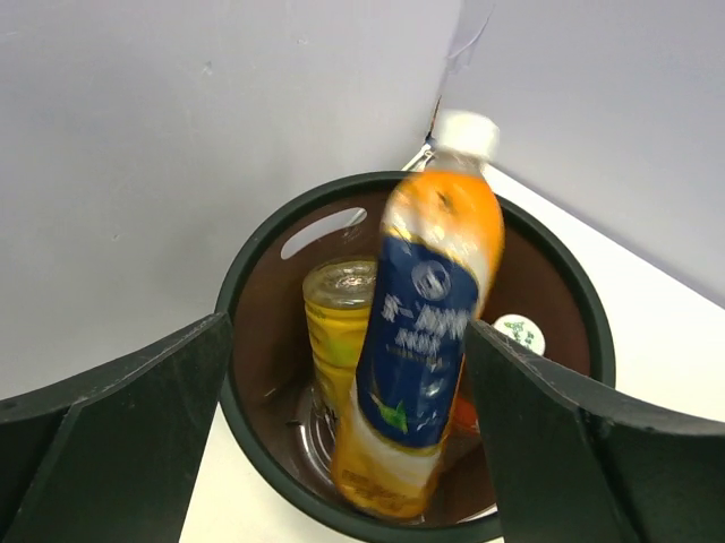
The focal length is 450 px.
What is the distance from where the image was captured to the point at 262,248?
0.810 feet

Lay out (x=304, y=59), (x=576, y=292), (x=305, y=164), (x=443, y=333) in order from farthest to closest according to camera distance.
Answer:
1. (x=305, y=164)
2. (x=304, y=59)
3. (x=576, y=292)
4. (x=443, y=333)

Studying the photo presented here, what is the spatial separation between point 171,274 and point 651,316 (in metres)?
0.501

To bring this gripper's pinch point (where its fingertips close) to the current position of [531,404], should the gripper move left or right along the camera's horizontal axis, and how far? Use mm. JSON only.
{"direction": "right", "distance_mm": 40}

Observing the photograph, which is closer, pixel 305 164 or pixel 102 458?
pixel 102 458

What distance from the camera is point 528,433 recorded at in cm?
9.3

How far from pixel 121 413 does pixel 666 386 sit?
530 mm

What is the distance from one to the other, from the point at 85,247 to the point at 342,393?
0.180 meters

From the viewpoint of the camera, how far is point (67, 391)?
0.083m

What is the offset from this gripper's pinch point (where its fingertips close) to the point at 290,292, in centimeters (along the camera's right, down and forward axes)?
(-4.2, -0.6, 15.1)

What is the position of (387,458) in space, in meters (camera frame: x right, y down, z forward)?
(0.015, 0.097, 0.235)

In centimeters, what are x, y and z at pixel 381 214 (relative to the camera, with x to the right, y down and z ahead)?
(1.4, -4.0, 28.7)

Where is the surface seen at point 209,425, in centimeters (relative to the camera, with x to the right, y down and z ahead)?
(-4.5, 4.5, 13.3)

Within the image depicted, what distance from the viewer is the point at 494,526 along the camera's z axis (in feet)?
0.585

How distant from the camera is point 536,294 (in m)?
0.258

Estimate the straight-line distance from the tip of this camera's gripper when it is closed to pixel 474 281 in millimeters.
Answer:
84

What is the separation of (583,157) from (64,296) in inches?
20.06

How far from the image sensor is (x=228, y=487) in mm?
395

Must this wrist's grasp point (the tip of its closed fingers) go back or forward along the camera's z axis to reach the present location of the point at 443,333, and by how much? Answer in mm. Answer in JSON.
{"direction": "forward", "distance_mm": 64}

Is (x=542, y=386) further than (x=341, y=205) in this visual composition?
No

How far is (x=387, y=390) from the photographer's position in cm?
22.6

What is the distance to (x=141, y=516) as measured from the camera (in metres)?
0.093

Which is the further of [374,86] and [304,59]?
[374,86]

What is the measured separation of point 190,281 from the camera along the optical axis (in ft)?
1.204

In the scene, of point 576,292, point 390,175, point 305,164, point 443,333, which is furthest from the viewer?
point 305,164

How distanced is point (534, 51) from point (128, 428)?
1.639 feet

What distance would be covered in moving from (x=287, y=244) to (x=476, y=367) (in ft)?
0.523
